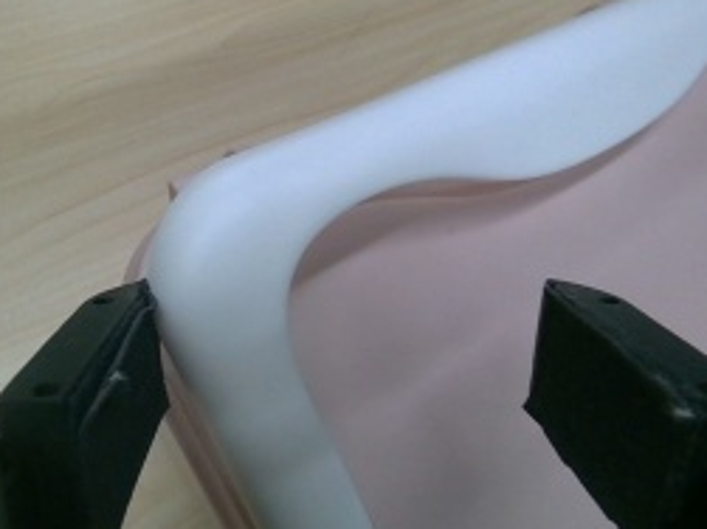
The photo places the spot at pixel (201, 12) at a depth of 311 millimetres.
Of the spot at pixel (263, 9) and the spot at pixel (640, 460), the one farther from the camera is the spot at pixel (263, 9).
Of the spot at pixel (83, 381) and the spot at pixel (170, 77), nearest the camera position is the spot at pixel (83, 381).
